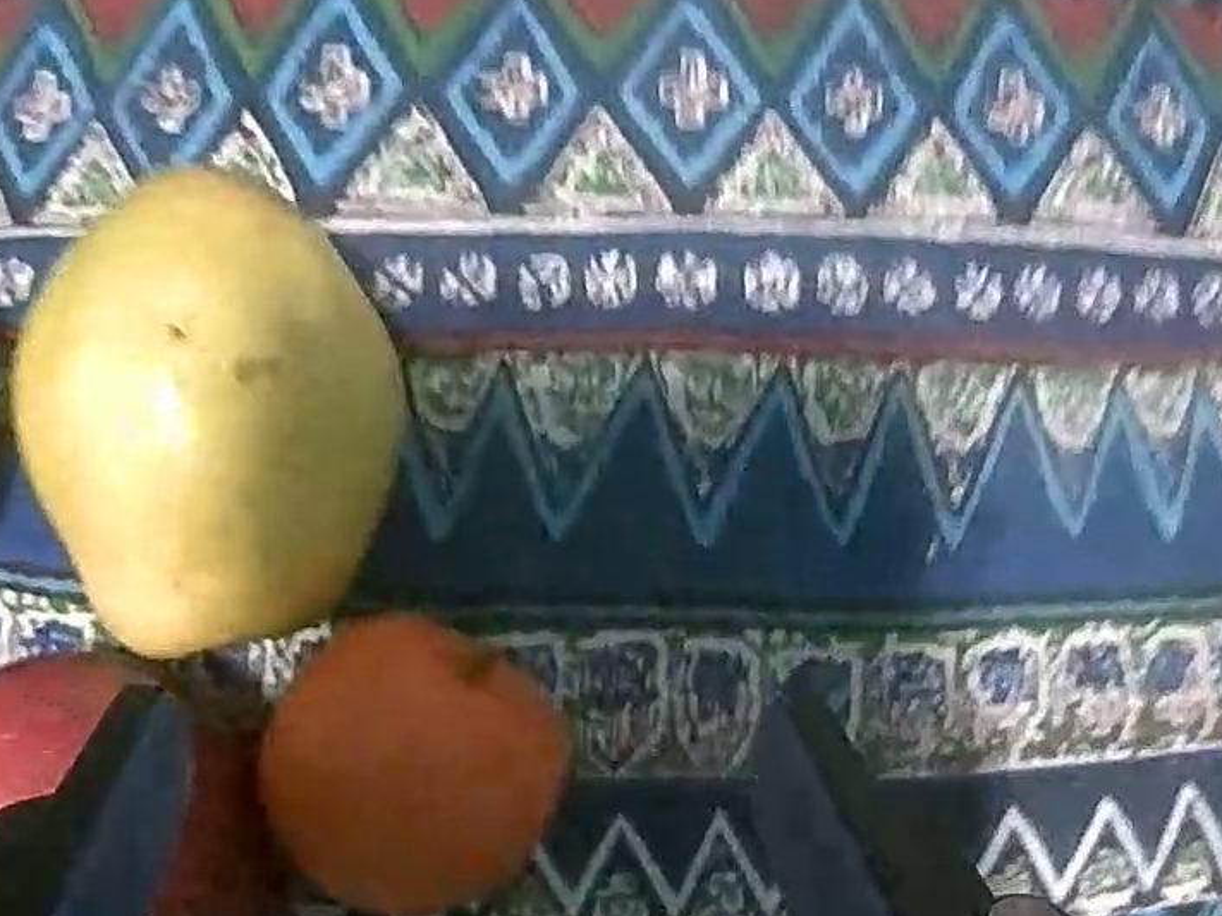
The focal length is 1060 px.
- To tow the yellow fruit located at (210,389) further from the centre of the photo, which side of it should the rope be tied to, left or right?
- left
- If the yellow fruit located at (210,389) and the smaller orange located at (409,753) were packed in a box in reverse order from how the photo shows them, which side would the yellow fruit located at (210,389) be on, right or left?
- right
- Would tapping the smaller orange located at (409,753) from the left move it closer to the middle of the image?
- yes
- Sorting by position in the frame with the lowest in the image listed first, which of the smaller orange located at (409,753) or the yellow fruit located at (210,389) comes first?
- the smaller orange
